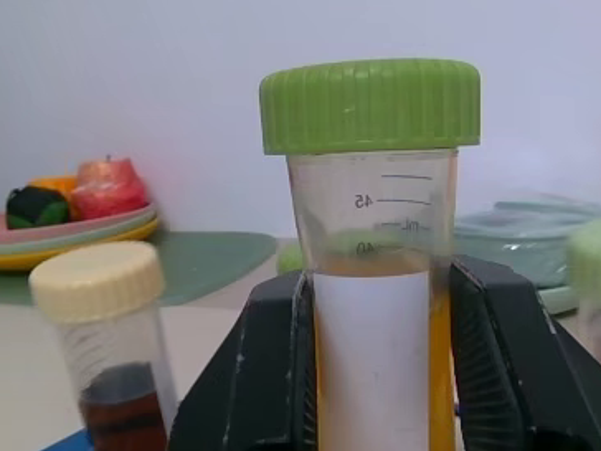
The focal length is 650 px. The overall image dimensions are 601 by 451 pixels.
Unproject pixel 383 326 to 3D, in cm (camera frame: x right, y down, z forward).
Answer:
(1.2, 1.4, 9.2)

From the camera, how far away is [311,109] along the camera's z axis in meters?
0.086

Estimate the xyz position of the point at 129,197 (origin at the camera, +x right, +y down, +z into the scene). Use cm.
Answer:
(-17.4, -2.8, 68.2)

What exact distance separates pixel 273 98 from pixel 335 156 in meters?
0.012

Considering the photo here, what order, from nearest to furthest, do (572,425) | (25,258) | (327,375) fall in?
(572,425) < (327,375) < (25,258)

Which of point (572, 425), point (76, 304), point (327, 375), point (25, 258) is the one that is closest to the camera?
point (572, 425)

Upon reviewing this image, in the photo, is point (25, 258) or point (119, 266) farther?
point (25, 258)

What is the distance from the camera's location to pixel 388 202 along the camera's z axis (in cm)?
8.9

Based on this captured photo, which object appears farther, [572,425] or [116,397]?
[116,397]

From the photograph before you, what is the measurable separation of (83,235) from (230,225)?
146 millimetres

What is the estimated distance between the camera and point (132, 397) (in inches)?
6.92

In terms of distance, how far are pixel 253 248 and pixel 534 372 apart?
54.8cm

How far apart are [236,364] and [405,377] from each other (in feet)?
0.091

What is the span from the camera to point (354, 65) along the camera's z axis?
8.4cm

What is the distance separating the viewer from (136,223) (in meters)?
0.653

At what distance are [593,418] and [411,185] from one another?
0.122ft

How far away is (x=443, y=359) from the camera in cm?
9.9

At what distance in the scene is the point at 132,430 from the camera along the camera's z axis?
178 mm

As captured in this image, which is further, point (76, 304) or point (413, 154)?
point (76, 304)

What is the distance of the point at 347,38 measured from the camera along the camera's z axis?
573 mm

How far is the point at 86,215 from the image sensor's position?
666 mm

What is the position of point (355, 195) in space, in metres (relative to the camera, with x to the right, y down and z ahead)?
(0.008, -0.004, 0.089)

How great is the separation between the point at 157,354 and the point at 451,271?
0.339ft
